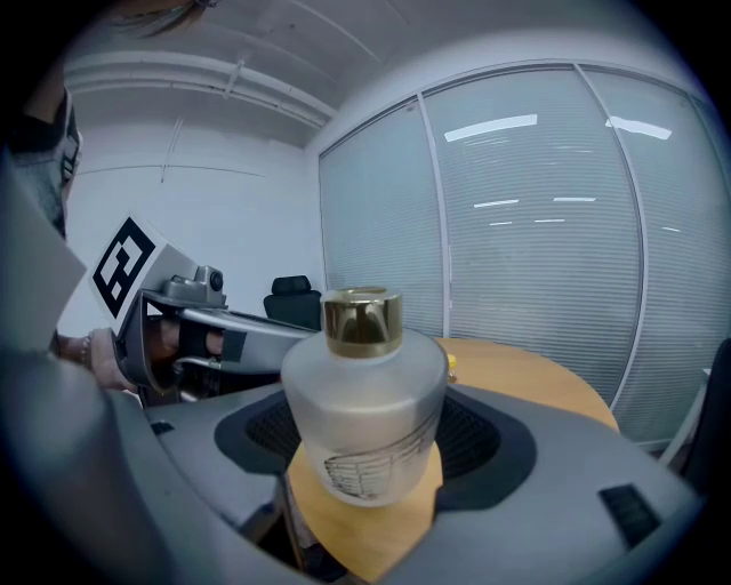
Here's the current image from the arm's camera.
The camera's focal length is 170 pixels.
What's the distance to pixel (x=305, y=281) from the camera position? -> 1.54 metres
Point to the container. -> (x=363, y=400)
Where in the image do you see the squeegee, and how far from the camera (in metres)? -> no squeegee visible
